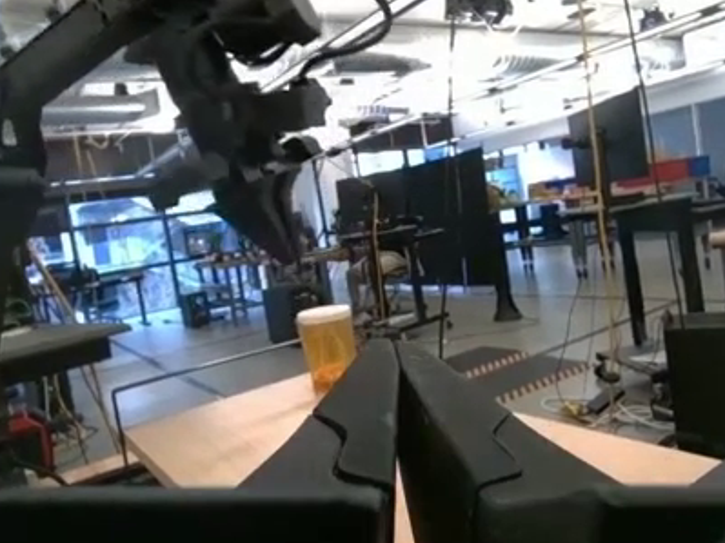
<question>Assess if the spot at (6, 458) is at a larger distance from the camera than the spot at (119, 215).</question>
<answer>nope</answer>
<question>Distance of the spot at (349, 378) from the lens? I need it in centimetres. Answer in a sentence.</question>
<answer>Its depth is about 9 centimeters.</answer>
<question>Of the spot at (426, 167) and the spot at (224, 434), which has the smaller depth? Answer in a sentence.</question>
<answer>That would be the spot at (224, 434).</answer>
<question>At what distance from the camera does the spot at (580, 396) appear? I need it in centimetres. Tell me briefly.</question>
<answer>Around 280 centimeters.</answer>
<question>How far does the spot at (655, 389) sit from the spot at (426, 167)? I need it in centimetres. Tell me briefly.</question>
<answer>Best guess: 249 centimeters.</answer>
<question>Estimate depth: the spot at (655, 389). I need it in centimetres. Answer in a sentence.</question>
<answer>I'd say 274 centimeters.</answer>
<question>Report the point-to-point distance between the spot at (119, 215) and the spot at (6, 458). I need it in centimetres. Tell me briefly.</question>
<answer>Approximately 435 centimeters.</answer>
